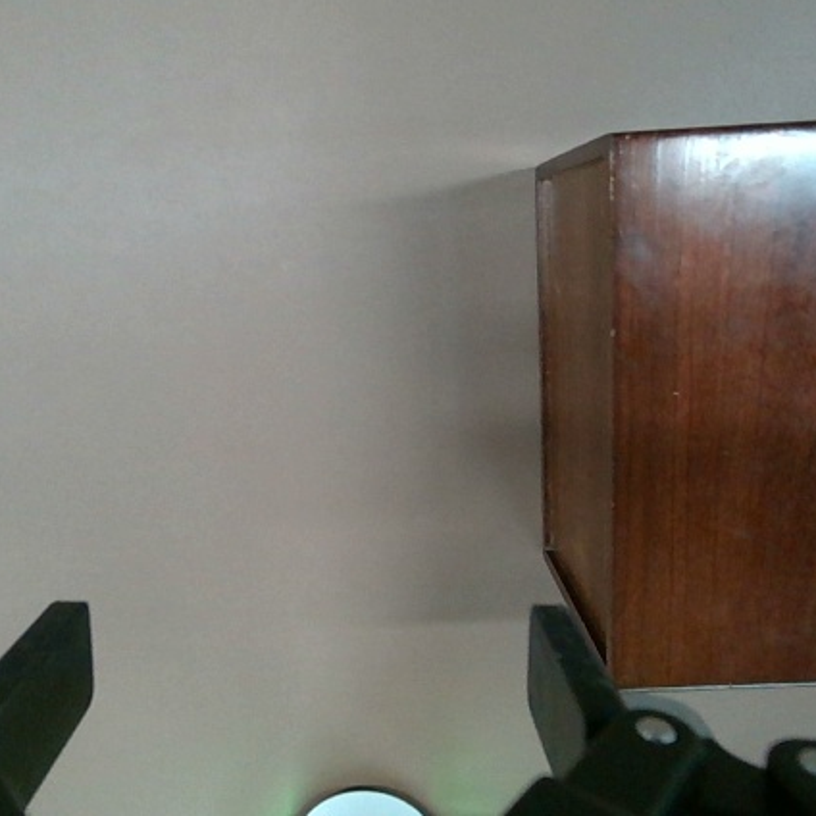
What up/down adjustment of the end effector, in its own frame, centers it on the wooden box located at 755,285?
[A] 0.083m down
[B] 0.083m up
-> B
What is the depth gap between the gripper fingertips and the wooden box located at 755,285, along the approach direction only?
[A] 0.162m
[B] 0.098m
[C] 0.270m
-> C
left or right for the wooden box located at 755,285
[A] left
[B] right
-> B
